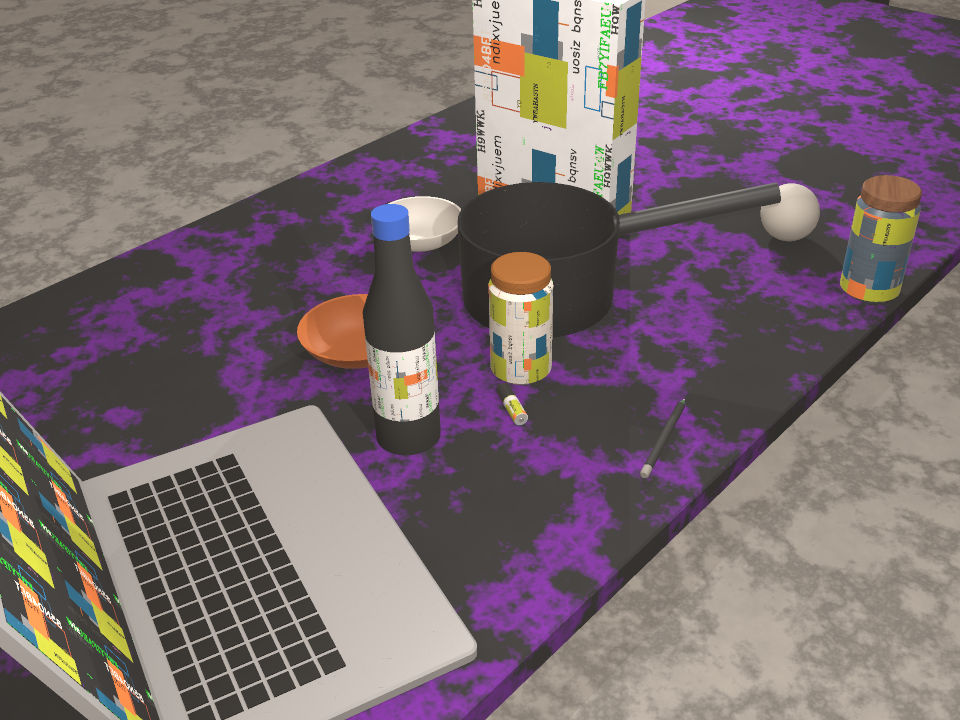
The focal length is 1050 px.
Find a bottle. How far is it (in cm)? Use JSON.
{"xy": [400, 341], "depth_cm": 87.7}
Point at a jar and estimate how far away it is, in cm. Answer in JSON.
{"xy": [521, 318], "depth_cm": 97.8}
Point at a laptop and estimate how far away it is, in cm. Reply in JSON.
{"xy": [216, 580], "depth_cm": 82.0}
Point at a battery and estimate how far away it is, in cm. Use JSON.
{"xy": [512, 404], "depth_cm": 98.5}
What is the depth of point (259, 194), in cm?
137.1
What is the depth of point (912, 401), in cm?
209.8
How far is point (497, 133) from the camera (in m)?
1.257
